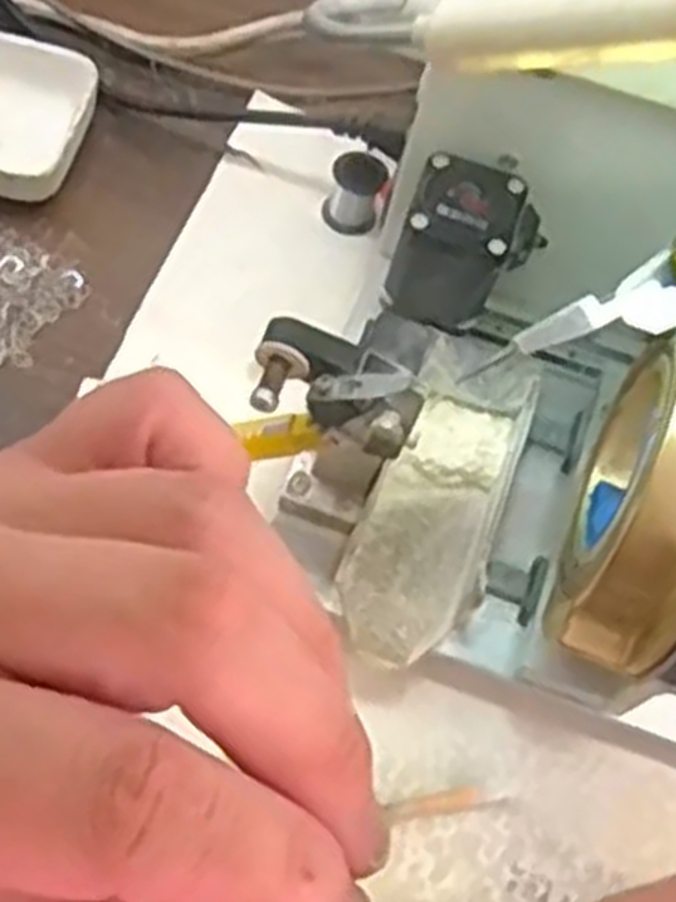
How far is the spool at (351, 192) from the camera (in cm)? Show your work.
Edges: (367, 150), (345, 236)
True size: about 4.3 cm
Size in pixels = sqrt((367 - 345)^2 + (236 - 150)^2) = 89 px
Focal length: about 1140 px
Distance = focal length * true size / size in pixels = 1140 * 4.3 / 89 = 55.1 cm
